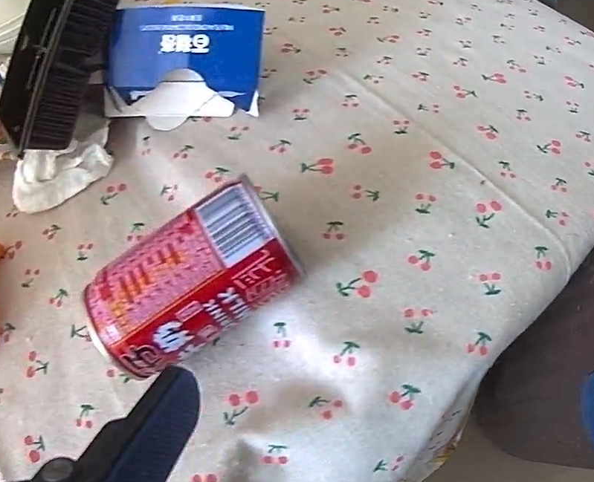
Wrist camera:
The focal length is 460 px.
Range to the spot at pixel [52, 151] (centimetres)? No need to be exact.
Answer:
approx. 24 centimetres
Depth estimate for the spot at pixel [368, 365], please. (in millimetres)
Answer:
approx. 176 millimetres
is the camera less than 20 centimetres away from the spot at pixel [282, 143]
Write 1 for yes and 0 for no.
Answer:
0
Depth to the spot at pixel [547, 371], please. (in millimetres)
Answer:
approx. 283 millimetres
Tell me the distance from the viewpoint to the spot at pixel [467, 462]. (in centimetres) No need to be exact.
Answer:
approx. 43 centimetres
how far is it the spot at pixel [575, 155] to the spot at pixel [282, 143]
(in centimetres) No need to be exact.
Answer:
approx. 18 centimetres
